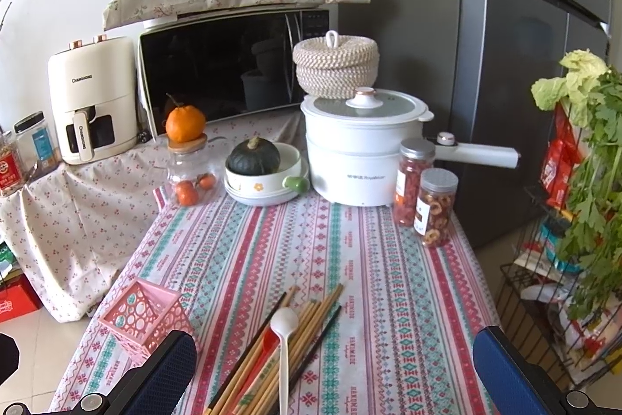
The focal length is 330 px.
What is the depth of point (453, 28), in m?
0.593
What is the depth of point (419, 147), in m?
0.497
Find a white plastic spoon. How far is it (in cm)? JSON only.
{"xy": [285, 321], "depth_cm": 39.1}
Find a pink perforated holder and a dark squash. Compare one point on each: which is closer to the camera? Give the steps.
Pink perforated holder: at (145, 311), depth ≈ 33.8 cm
Dark squash: at (253, 157), depth ≈ 58.7 cm
Depths: 33.8 < 58.7
Closer to the camera: pink perforated holder
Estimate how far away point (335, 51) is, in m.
0.535
